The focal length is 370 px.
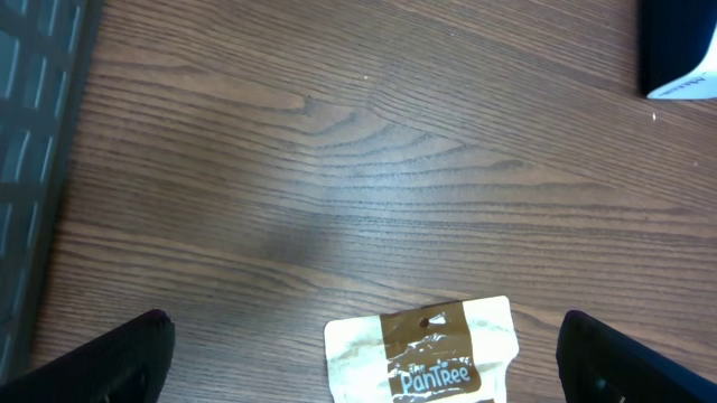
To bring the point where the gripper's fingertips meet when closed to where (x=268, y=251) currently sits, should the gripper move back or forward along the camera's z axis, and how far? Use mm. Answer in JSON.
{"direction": "forward", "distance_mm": 171}

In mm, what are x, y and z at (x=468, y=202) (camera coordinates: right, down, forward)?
(89, 0, 298)

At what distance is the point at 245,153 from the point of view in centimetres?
26.2

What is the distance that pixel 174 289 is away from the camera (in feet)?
0.83

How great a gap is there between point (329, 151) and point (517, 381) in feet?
0.82

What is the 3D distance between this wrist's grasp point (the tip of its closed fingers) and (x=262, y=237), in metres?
0.18

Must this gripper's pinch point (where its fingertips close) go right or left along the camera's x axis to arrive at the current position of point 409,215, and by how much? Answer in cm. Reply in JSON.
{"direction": "right", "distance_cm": 4.0}

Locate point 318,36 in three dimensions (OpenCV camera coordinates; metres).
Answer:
(-0.031, -0.124, 0.271)

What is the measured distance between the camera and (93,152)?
0.793 ft

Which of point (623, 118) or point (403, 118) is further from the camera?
point (623, 118)

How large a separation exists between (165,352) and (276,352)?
0.19m

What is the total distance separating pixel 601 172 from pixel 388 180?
7.83 inches

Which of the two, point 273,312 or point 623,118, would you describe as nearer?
point 273,312

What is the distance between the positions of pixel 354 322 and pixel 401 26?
0.767 feet

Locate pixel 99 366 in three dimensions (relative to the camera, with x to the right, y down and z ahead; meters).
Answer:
(-0.051, 0.032, 0.070)

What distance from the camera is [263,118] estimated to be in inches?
10.40

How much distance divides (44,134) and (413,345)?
27.2 cm

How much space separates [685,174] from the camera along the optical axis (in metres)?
0.34

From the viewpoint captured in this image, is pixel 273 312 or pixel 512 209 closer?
pixel 273 312

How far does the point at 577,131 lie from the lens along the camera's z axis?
1.045 ft

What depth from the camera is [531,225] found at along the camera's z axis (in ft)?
1.02

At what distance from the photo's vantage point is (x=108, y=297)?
245 millimetres

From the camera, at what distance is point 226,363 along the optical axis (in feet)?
0.86

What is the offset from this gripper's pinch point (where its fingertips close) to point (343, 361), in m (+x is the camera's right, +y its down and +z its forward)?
(-0.011, 0.087, 0.181)

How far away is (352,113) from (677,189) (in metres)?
0.32
